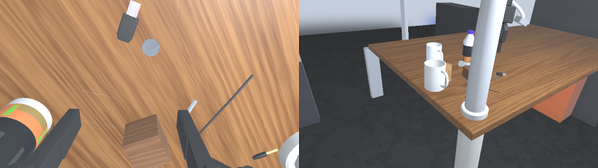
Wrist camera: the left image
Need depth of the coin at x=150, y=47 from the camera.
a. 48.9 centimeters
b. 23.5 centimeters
b. 23.5 centimeters
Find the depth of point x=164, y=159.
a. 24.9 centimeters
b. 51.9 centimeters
a. 24.9 centimeters
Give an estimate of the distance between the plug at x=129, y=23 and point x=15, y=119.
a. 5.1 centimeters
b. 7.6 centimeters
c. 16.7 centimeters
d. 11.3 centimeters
c. 16.7 centimeters
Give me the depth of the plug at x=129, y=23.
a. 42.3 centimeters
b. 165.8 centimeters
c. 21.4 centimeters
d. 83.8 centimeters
c. 21.4 centimeters
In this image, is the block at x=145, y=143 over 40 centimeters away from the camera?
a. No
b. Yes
a. No
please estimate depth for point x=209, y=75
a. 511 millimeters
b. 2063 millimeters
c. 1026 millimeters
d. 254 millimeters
d. 254 millimeters
